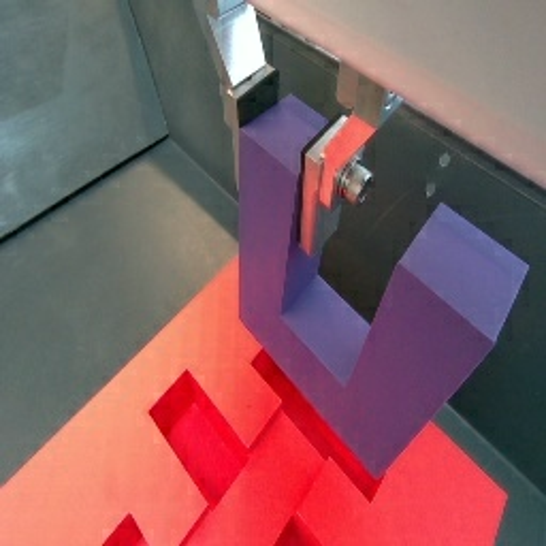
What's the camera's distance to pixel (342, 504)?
Approximately 20.2 centimetres.

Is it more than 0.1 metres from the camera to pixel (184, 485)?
yes

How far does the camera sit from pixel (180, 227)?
That's 37.9 centimetres.

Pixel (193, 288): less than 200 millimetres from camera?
no

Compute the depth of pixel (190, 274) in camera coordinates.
Approximately 34.7 centimetres.

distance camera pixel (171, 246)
Close to 36.4 centimetres.

